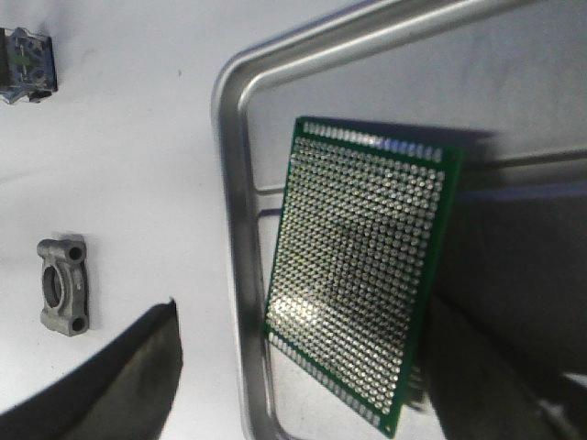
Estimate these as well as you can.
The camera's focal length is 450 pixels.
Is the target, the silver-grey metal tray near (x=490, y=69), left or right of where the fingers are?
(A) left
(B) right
(B) right
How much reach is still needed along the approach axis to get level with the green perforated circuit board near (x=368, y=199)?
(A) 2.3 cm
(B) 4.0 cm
(A) 2.3 cm
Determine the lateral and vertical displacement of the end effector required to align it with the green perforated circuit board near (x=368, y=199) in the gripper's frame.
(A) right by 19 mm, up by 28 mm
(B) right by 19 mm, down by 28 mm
(A) right by 19 mm, up by 28 mm
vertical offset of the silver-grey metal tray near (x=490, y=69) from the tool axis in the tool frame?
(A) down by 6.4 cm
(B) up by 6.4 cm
(B) up by 6.4 cm
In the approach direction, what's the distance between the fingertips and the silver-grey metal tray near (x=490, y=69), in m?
0.020 m
